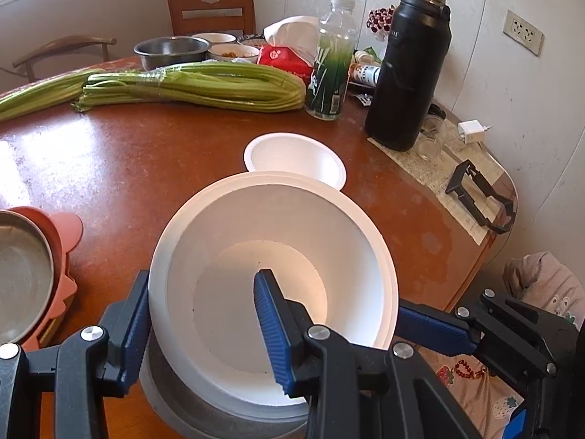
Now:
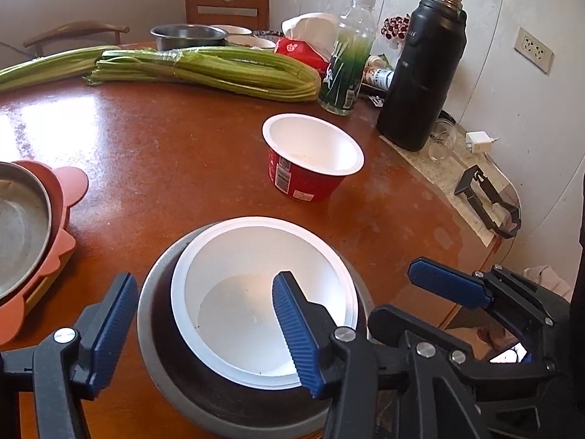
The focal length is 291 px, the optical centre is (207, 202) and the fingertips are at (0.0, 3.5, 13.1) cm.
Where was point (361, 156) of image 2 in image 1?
[343, 172]
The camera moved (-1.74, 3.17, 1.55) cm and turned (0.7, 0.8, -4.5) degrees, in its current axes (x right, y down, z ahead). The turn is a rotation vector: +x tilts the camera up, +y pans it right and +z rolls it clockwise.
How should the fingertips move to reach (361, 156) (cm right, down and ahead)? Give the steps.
Match in image 1: (343, 172)
Lens distortion: too large to triangulate
Estimated depth ≈ 26.5 cm
Right of the camera ≈ 15.7 cm
Down from the camera ≈ -4.7 cm
Offset = (right, down, depth) - fingertips = (15.7, -4.7, 26.5) - (0.0, 3.5, 13.1) = (15.7, -8.2, 13.4) cm
Between the fingers? no
